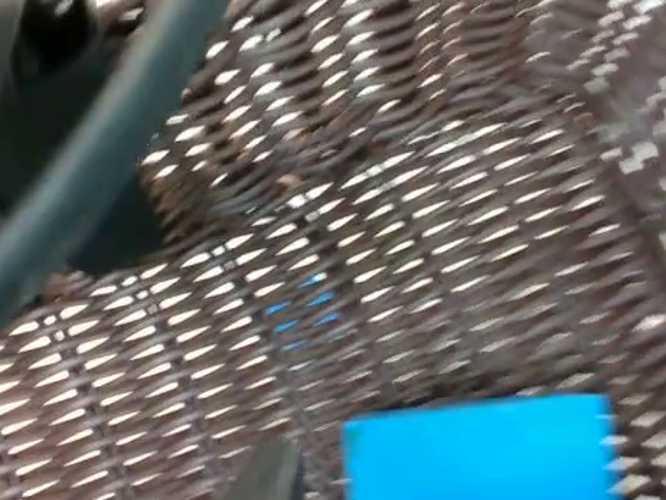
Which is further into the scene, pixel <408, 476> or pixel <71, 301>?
Pixel <71, 301>.

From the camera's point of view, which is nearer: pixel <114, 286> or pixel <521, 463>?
Pixel <521, 463>.

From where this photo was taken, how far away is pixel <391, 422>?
7.0 inches.

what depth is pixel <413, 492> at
7.0 inches.

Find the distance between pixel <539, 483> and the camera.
6.9 inches.

